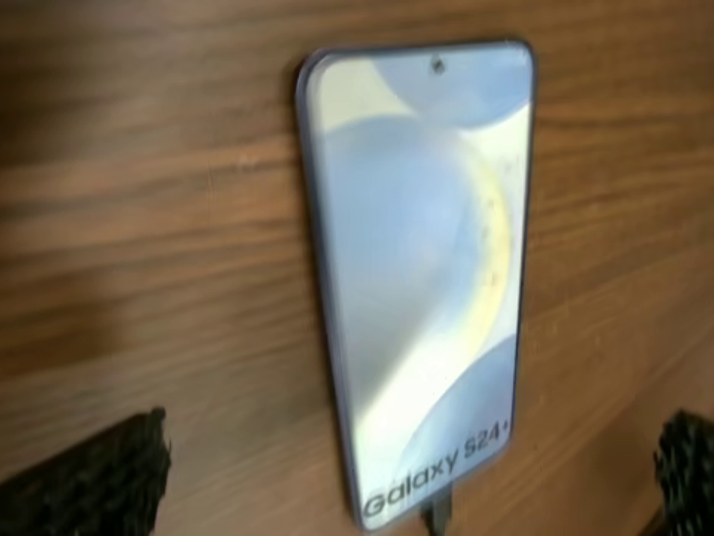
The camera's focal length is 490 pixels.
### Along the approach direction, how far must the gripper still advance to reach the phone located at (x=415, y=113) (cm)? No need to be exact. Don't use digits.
Six centimetres

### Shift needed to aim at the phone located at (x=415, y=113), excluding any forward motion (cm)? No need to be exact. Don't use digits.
One centimetre to the right / five centimetres up

